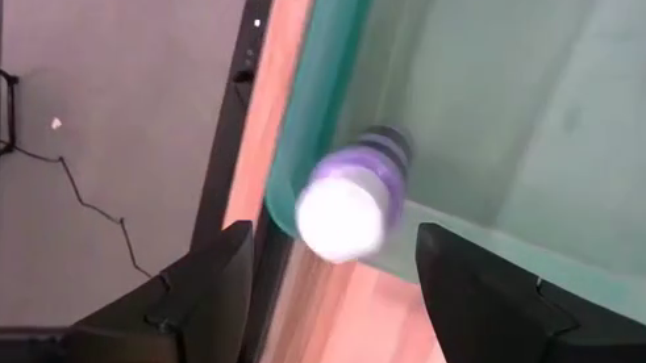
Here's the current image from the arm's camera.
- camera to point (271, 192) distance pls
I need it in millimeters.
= 168
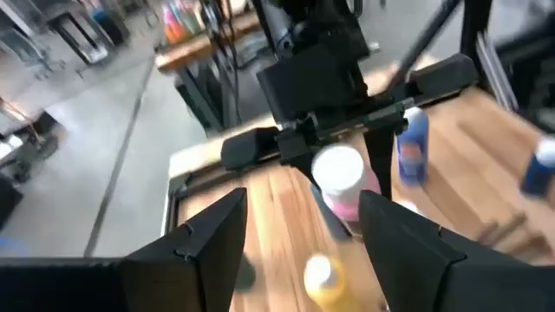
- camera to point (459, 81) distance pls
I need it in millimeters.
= 170
